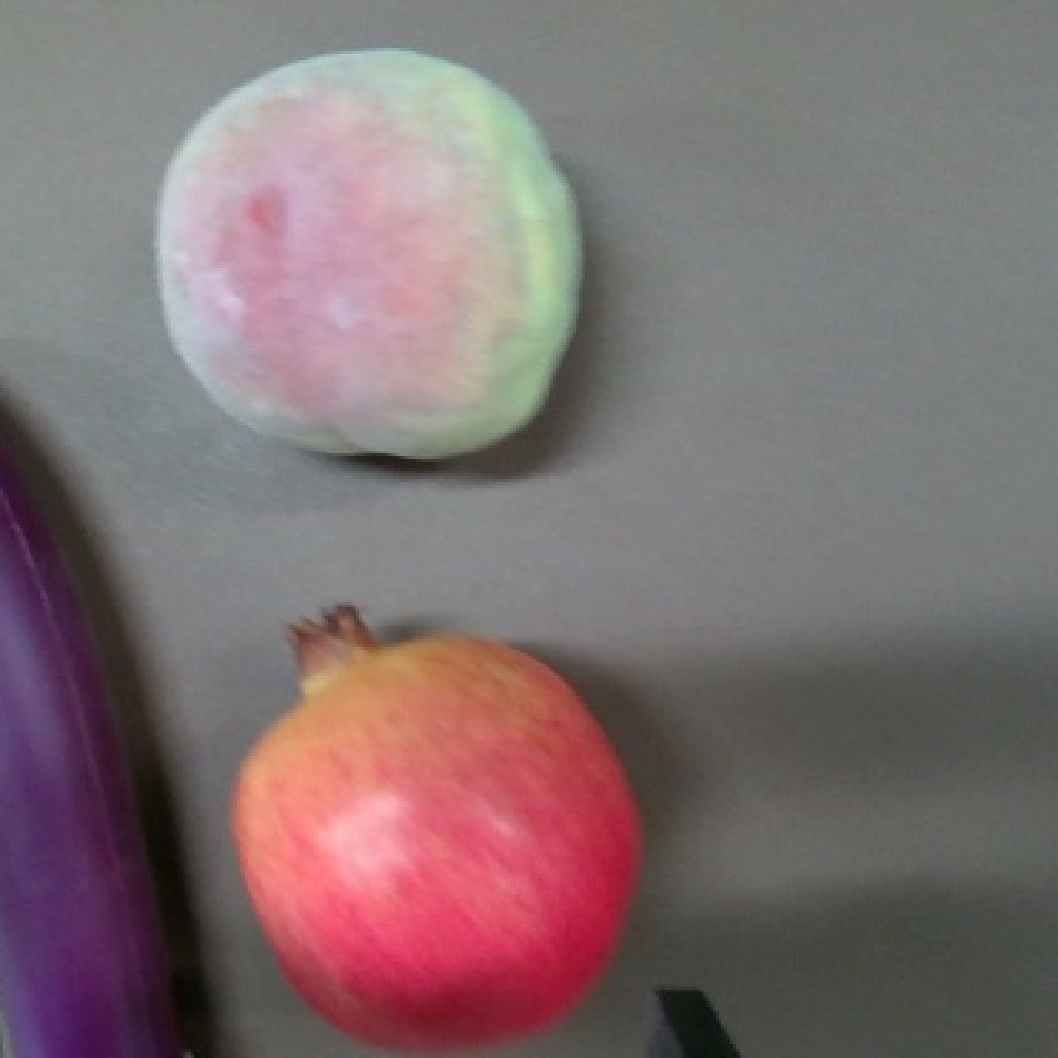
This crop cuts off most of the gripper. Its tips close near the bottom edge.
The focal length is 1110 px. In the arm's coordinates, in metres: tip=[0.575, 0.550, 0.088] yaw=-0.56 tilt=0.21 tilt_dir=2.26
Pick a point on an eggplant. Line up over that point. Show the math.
Eggplant: at (1, 805)
Where the gripper would land: (361, 967)
Gap right in the image ≈ -0.083 m
Gap up in the image ≈ 0.016 m
Image right, in the arm's axes = (cos(yaw), sin(yaw)) = (cos(-0.56), sin(-0.56)) = (0.847, -0.531)
Image up, in the arm's axes = (-sin(yaw), cos(yaw)) = (0.531, 0.847)
Move = gap right * image right + gap up * image up = -0.083 * (0.847, -0.531) + 0.016 * (0.531, 0.847) = (-0.062, 0.058) m
New position = tip + move = (0.575, 0.550) + (-0.062, 0.058) = (0.513, 0.608) m
Distance to move = sqrt((-0.062)^2 + 0.058^2) = 0.085 m
Lined up before moving (within 0.02 m)? 0.085 >= 0.02, so no
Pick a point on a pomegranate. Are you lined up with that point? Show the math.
Pomegranate: at (437, 842)
Where the gripper would land: (361, 967)
Gap right in the image ≈ 0.013 m
Gap up in the image ≈ 0.021 m
Image right, in the arm's axes = (cos(yaw), sin(yaw)) = (cos(-0.56), sin(-0.56)) = (0.847, -0.531)
Image up, in the arm's axes = (-sin(yaw), cos(yaw)) = (0.531, 0.847)
Move = gap right * image right + gap up * image up = 0.013 * (0.847, -0.531) + 0.021 * (0.531, 0.847) = (0.022, 0.011) m
New position = tip + move = (0.575, 0.550) + (0.022, 0.011) = (0.597, 0.561) m
Distance to move = sqrt(0.022^2 + 0.011^2) = 0.025 m
Lined up (within 0.02 m)? 0.025 >= 0.02, so no
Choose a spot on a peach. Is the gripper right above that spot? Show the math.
Peach: at (372, 252)
Where the gripper would land: (361, 967)
Gap right in the image ≈ 0.003 m
Gap up in the image ≈ 0.116 m
Image right, in the arm's axes = (cos(yaw), sin(yaw)) = (cos(-0.56), sin(-0.56)) = (0.847, -0.531)
Image up, in the arm's axes = (-sin(yaw), cos(yaw)) = (0.531, 0.847)
Move = gap right * image right + gap up * image up = 0.003 * (0.847, -0.531) + 0.116 * (0.531, 0.847) = (0.064, 0.097) m
New position = tip + move = (0.575, 0.550) + (0.064, 0.097) = (0.639, 0.647) m
Distance to move = sqrt(0.064^2 + 0.097^2) = 0.116 m
Lined up (within 0.02 m)? 0.116 >= 0.02, so no
